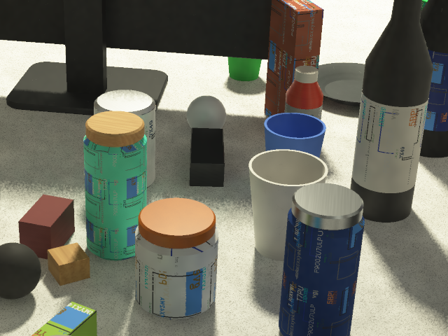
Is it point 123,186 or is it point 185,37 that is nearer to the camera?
point 123,186

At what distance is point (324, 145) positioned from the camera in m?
1.29

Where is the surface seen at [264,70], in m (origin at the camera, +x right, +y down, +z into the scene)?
(0.066, -0.159, 1.528)

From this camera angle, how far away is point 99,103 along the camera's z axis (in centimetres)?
111.7

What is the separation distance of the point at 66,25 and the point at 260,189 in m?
0.49

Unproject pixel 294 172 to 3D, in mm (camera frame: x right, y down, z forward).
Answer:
(79, 5, 1053)

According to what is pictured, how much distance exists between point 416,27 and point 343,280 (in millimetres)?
323

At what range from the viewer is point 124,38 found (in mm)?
1372

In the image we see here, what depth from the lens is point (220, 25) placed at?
4.424ft

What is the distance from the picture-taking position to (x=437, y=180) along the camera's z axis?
47.82 inches

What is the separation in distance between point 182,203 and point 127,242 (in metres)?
0.10

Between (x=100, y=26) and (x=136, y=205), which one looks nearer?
(x=136, y=205)

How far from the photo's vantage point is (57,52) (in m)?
1.56

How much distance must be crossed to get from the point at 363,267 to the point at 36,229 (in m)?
0.36

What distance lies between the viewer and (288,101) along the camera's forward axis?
1.24 meters

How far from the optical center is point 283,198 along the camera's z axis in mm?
983

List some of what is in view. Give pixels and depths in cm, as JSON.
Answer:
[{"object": "block", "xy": [68, 264], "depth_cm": 96.5}]
